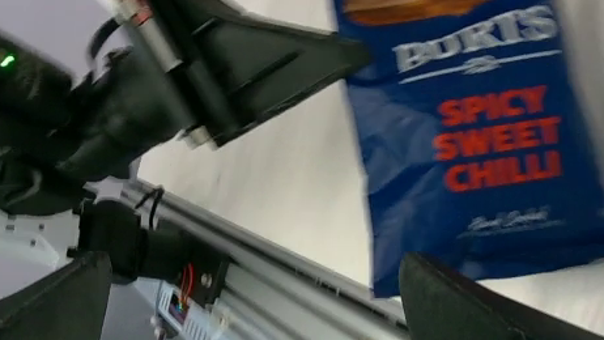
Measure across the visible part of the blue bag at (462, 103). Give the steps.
Real size ≈ 10.9 cm
Endpoints: (356, 122), (570, 85)
Size in pixels = √((570 − 356)² + (122 − 85)²) = 217 px
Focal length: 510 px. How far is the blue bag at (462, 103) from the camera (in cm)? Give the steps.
Depth = focal length × real size / size in pixels = 510 × 10.9 / 217 = 25.6 cm
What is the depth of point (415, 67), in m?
0.272
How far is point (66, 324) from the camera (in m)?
0.115
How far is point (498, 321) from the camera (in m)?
0.091
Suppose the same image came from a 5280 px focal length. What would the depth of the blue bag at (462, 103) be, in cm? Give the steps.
Depth = focal length × real size / size in pixels = 5280 × 10.9 / 217 = 265.2 cm
